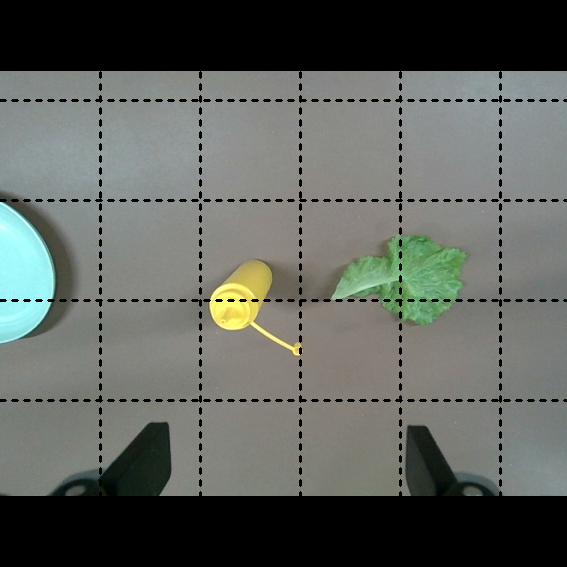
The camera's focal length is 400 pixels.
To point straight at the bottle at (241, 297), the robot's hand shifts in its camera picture up.
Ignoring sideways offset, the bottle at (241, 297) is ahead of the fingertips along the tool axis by 22.4 centimeters.
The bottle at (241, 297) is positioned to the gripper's left.
